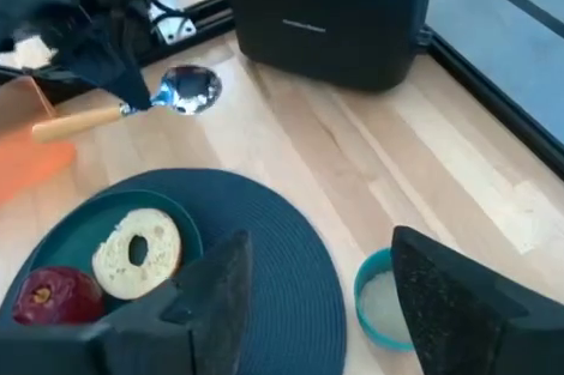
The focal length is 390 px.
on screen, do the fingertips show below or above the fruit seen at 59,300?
above
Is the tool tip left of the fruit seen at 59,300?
no
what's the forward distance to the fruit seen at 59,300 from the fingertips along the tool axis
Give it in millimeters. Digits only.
200
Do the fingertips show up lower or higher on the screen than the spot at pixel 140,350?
higher
